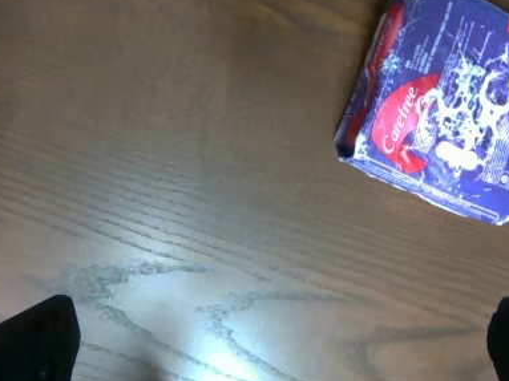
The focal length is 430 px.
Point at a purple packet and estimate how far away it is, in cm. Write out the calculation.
Pixel: (443, 126)
Opposite edges: (416, 194), (491, 6)
Apparent size = √((491 - 416)² + (194 - 6)²) = 202 px
True size ≈ 12.5 cm
Distance from the camera = focal length · true size / apparent size = 430 · 12.5 / 202 = 26.6 cm
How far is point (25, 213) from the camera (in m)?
0.294
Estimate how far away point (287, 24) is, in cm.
30.2
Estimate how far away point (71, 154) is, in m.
0.293
